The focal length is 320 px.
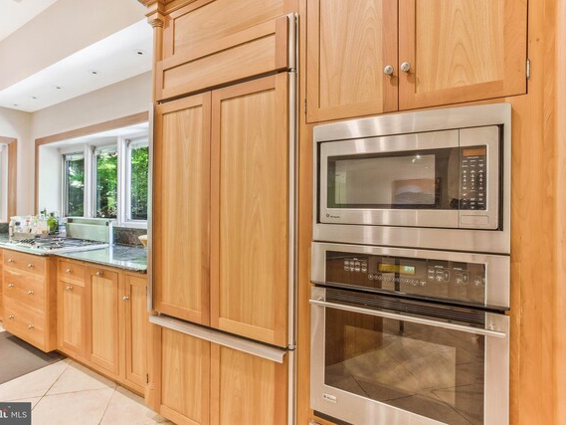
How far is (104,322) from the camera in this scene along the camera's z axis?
7.52 ft

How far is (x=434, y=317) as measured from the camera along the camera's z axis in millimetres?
1024

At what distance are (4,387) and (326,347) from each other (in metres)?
2.52

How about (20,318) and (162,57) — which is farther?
(20,318)

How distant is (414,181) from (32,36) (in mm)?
3646

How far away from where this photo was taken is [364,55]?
115cm

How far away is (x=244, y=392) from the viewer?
4.70 feet

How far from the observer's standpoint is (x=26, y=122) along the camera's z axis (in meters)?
4.06

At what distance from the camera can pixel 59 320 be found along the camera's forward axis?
8.68 feet

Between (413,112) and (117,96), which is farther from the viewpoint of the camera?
(117,96)

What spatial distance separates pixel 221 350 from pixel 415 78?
55.4 inches

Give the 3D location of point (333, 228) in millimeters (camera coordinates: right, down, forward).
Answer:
(191, 60, 1194)

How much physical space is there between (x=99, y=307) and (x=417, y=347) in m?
2.21

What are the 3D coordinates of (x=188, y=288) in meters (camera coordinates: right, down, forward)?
(-0.48, 0.39, 1.62)

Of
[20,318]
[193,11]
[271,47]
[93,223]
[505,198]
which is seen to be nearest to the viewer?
[505,198]

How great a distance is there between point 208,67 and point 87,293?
1.94 m

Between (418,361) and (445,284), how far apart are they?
282 mm

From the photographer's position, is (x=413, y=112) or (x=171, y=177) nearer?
(x=413, y=112)

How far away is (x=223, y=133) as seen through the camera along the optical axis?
1484 millimetres

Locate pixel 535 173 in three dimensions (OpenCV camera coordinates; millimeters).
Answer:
(725, -111, 915)

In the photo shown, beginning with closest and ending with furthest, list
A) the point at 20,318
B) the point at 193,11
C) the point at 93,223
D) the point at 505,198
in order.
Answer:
the point at 505,198, the point at 193,11, the point at 20,318, the point at 93,223

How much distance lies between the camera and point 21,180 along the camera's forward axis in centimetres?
401

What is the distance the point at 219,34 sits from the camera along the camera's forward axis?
1508 mm
